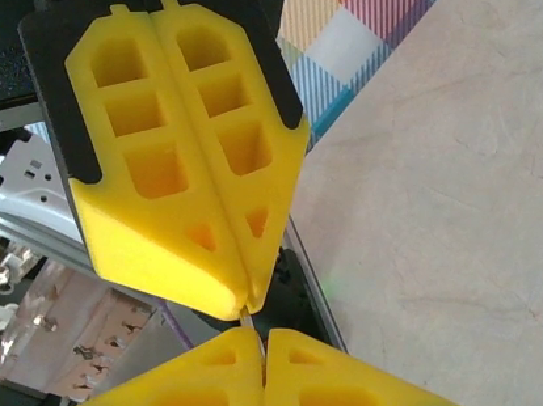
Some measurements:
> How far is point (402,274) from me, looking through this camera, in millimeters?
488 millimeters, roughly.
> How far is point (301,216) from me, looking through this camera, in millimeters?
687 millimeters, roughly.
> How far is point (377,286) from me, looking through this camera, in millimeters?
509 millimeters, roughly.
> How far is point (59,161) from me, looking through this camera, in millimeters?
99 millimeters, roughly.
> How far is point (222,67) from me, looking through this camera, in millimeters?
107 millimeters, roughly.
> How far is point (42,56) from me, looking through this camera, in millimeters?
97 millimeters, roughly.
